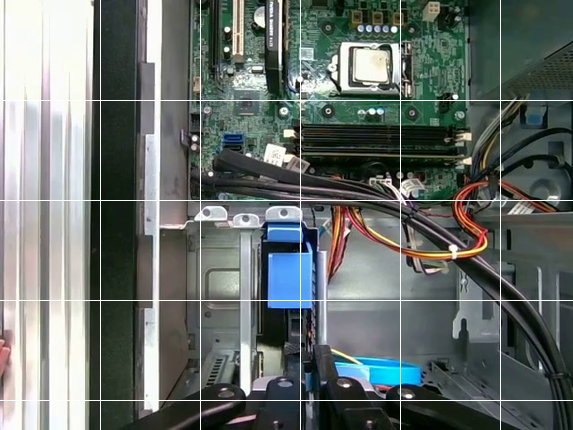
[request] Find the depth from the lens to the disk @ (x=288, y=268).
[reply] About 165 mm.
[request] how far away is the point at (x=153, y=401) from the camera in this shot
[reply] Its depth is about 153 mm.
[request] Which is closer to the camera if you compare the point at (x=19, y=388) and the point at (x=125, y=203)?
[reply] The closer one is the point at (x=125, y=203).
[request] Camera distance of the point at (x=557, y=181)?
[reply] Close to 326 mm.
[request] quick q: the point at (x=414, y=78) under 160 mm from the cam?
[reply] no
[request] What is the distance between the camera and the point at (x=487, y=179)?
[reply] 298 mm from the camera.
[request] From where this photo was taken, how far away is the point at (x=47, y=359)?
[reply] 315 mm.
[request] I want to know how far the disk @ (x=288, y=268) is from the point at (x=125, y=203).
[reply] Looks like 76 mm.
